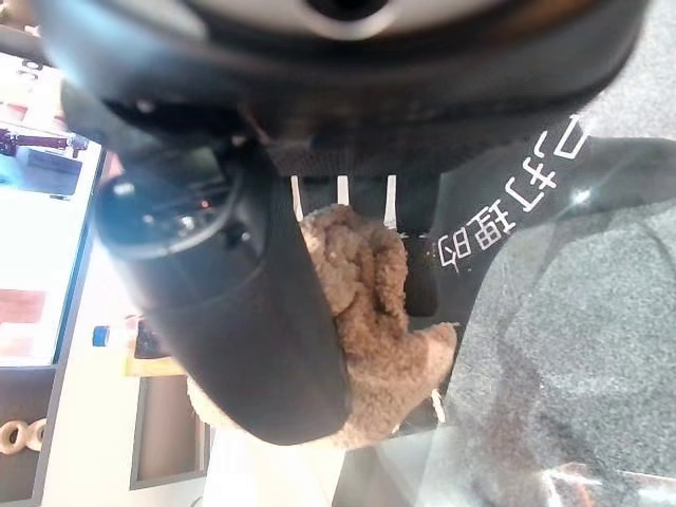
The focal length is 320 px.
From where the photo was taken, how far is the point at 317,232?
104 mm

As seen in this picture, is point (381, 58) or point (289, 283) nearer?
point (381, 58)

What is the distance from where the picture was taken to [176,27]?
37 millimetres

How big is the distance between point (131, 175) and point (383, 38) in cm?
4.1

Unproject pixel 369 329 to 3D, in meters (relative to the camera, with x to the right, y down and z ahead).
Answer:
(0.010, 0.019, 0.094)

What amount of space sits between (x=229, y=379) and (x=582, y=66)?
82mm

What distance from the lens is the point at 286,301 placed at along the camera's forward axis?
6.2cm

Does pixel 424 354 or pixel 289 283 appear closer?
pixel 289 283

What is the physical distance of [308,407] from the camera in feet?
0.265

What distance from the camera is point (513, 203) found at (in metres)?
0.196

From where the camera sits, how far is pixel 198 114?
4.7cm

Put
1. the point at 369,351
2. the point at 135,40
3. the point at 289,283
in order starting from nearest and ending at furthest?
the point at 135,40 < the point at 289,283 < the point at 369,351

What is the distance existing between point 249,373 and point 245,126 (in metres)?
0.048

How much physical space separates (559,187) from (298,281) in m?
0.177

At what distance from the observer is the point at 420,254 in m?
0.130

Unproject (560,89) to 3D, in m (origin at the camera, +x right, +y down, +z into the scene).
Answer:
(0.034, -0.027, 0.049)

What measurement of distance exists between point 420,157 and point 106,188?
5.8 cm

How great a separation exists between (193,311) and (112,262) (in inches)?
0.55

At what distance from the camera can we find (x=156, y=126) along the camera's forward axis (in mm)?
48

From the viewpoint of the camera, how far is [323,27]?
3.9 centimetres

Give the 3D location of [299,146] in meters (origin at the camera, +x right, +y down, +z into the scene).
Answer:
(-0.007, -0.022, 0.060)

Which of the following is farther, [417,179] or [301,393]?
[417,179]

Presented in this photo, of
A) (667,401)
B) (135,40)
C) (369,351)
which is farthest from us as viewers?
(667,401)
